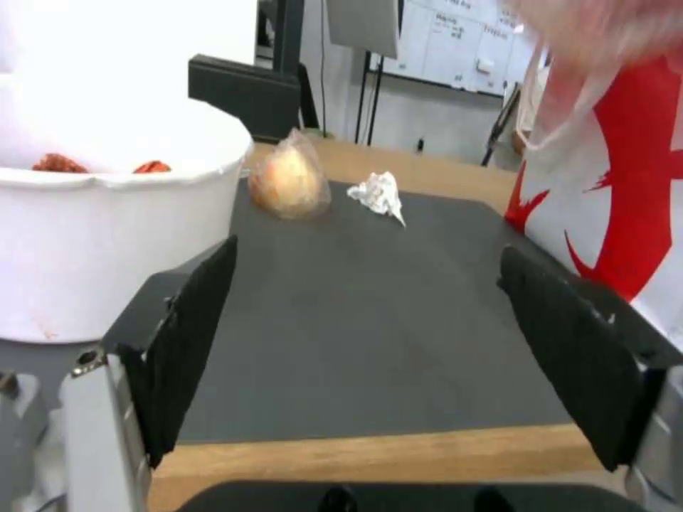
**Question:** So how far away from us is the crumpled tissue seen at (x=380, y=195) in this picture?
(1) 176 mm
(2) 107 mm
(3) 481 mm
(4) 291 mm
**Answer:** (3)

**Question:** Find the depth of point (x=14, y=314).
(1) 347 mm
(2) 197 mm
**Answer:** (2)

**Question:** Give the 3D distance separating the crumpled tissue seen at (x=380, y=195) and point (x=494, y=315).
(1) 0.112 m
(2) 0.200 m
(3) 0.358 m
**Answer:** (2)

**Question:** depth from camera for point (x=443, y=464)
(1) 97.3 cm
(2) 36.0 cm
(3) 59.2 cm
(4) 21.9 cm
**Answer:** (4)

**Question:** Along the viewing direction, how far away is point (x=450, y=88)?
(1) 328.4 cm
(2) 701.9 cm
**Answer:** (1)

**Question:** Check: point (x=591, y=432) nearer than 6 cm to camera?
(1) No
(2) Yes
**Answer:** (1)

